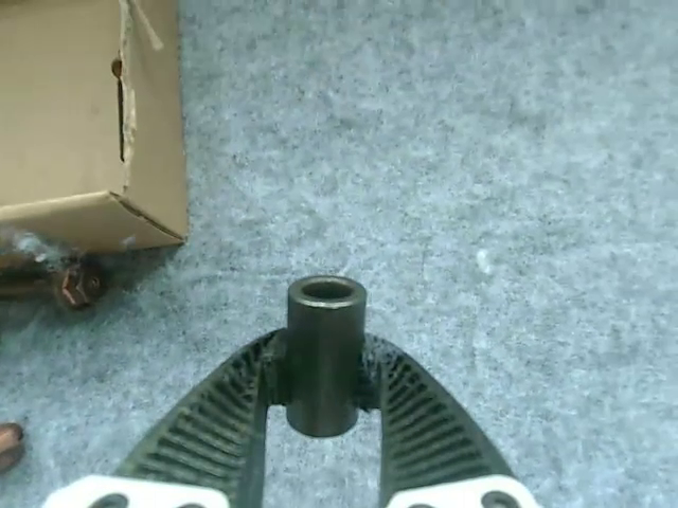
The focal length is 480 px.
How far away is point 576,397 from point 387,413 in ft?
0.346

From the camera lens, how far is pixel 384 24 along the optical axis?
21.1 cm

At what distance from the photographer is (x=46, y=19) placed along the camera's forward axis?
0.751 ft

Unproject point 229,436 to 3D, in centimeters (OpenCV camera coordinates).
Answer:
(-2.2, 3.2, 8.5)

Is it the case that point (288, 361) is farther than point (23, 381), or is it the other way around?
point (23, 381)

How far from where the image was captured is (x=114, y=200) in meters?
0.147

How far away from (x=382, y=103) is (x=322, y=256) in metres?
0.071

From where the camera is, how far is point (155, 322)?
191 millimetres

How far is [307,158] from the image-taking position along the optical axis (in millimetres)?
200

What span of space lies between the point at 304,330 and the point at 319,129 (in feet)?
0.396

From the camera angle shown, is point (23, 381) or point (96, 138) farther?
point (96, 138)

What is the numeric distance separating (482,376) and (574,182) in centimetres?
8.3

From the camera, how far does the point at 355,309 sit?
0.342 feet

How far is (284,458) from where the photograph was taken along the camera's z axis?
0.570ft

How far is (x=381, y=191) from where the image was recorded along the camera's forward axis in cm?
19.3

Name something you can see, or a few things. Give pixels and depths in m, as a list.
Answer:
- upright sleeve [325,316]: 0.102 m

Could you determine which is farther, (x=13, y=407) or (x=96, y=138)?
(x=96, y=138)

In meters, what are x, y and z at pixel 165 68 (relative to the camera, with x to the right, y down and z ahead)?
(-0.076, -0.076, 0.196)
